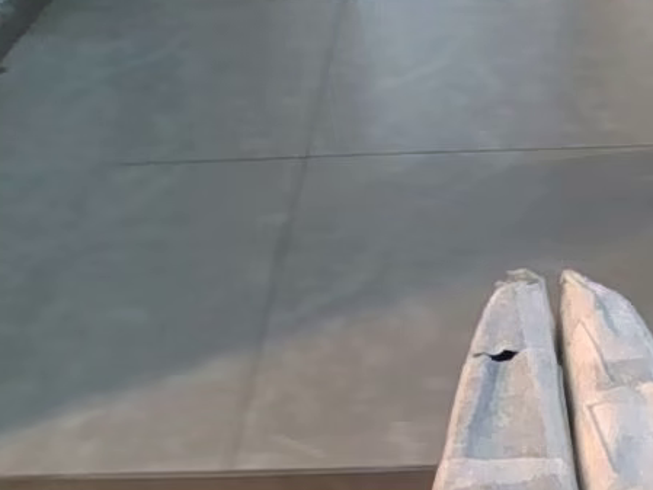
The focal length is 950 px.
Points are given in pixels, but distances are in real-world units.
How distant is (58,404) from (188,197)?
415 millimetres

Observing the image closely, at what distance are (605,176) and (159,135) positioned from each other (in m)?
0.693

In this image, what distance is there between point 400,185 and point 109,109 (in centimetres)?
55.1

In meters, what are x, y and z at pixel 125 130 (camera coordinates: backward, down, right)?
(-1.584, -0.175, -0.308)

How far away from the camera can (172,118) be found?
1.604 metres

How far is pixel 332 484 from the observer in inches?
36.66

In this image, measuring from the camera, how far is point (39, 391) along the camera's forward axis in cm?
110.2

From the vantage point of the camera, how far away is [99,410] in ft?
3.486

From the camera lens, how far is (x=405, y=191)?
135.2cm

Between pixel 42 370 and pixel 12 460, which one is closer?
pixel 12 460

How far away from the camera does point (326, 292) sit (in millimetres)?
1182

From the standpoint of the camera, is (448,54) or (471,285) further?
(448,54)

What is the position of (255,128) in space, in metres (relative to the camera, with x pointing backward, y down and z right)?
(-1.541, -0.177, -0.105)

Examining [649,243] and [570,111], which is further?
[570,111]

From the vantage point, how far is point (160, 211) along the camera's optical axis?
1381mm

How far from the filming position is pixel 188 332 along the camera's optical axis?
1.157 metres

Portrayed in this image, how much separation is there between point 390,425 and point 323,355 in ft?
0.460

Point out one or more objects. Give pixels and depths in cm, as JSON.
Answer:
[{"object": "hallway", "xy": [469, 21], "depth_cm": 179.7}]
